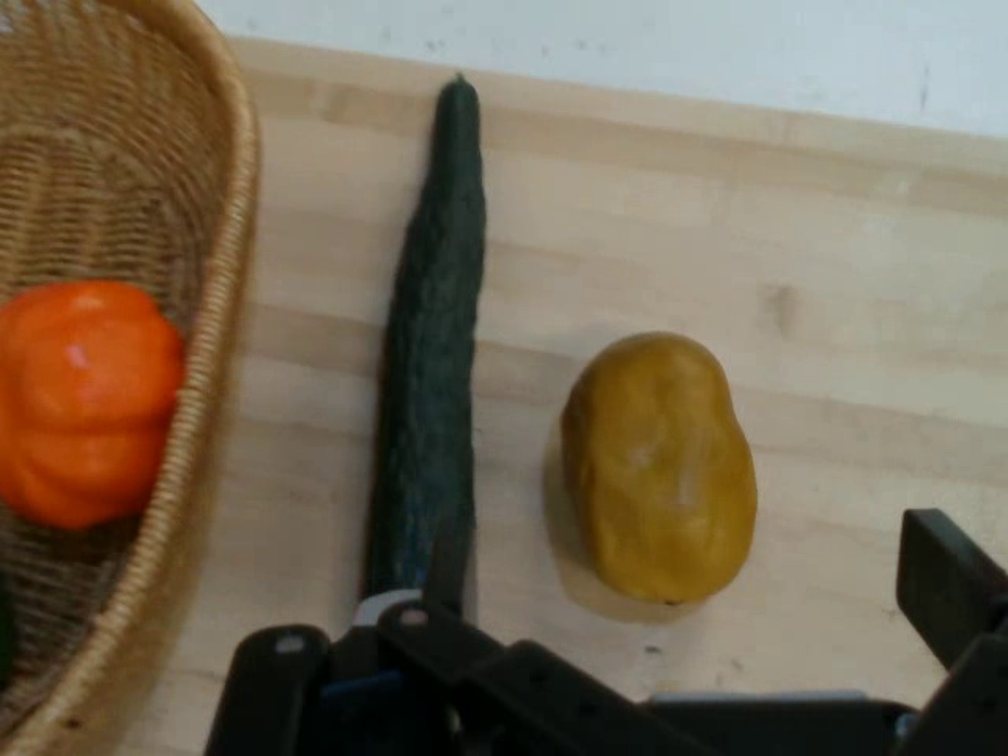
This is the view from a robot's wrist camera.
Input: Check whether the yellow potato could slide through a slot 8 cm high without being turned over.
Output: Yes
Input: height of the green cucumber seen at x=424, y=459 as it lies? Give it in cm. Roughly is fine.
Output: Around 4 cm
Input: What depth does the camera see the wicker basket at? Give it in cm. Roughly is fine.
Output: Around 41 cm
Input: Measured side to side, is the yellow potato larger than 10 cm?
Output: No
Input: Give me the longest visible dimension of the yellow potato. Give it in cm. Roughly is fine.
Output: Around 9 cm
